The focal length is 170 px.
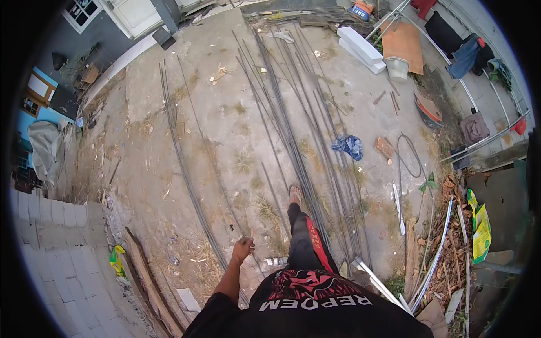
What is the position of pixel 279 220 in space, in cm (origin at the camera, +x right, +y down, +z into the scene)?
(3.0, 37.7, 128.9)

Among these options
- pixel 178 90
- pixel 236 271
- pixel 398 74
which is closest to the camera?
pixel 236 271

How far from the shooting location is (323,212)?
1.289 meters

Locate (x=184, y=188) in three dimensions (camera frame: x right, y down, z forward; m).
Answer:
(-0.814, 0.151, 1.407)

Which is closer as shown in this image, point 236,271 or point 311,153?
point 236,271

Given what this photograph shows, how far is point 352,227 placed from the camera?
1.250 m

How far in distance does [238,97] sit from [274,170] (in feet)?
2.446

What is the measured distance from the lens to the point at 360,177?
130.9 cm

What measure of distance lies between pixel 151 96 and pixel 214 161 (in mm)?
1239

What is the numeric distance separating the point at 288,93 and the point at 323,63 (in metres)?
0.511

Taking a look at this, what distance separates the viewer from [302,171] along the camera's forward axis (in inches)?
53.31

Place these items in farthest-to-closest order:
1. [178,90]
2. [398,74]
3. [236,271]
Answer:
[178,90] → [398,74] → [236,271]

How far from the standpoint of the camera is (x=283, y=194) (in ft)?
4.380

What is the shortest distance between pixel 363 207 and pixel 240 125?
4.071 ft

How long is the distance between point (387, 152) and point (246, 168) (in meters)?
1.206

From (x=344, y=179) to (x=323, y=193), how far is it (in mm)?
209

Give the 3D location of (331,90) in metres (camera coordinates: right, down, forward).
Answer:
(0.509, -0.733, 1.393)

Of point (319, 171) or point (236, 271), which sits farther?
point (319, 171)

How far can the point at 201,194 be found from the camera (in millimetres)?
1380

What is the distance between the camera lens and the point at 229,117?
1.436m

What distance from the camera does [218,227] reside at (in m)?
1.332

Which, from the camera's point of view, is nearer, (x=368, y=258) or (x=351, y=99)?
(x=368, y=258)

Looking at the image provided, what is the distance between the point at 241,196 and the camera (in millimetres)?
1350
